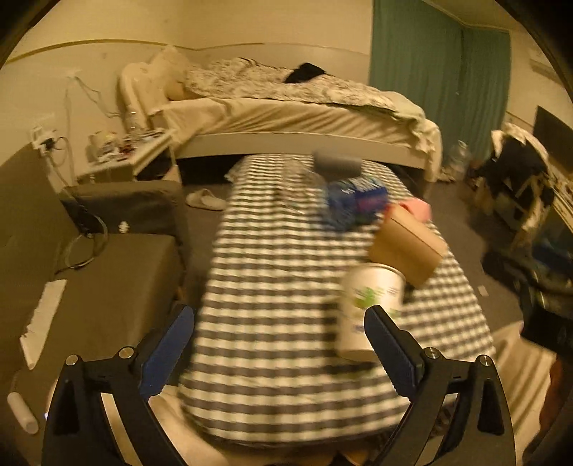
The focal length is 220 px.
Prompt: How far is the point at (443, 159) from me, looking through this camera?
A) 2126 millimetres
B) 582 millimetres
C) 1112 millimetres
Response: A

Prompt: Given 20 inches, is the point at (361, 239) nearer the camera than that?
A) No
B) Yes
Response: B

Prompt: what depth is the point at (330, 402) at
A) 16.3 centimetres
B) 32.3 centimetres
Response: A

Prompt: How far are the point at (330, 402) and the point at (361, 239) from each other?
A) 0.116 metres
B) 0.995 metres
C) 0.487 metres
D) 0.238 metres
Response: D

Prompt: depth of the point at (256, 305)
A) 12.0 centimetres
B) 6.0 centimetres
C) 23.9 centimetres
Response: C

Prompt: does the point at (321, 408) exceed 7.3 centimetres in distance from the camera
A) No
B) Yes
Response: B

